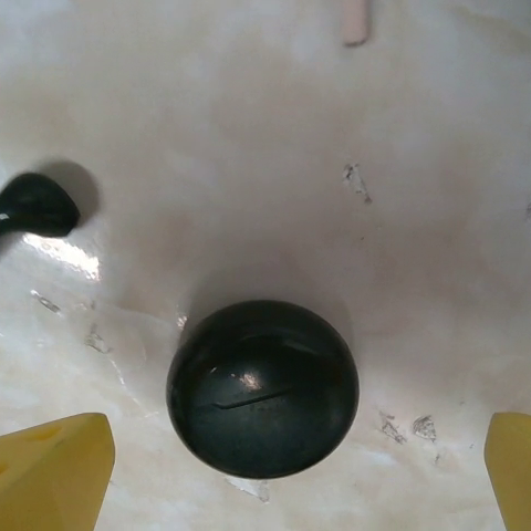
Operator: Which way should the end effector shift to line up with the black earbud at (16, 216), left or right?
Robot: Left.
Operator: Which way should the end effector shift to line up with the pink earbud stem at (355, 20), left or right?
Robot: Right.
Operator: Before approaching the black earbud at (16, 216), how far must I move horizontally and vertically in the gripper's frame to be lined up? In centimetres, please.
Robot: Left by 6.2 cm, then up by 4.2 cm.
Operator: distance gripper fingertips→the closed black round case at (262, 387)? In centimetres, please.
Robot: Roughly 1.8 cm.
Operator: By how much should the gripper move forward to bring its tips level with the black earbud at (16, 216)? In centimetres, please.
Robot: Roughly 2.2 cm.
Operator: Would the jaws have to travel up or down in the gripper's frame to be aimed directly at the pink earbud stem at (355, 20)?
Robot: Up.
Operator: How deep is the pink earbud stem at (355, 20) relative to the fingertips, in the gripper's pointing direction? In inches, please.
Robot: Roughly 1.6 in.
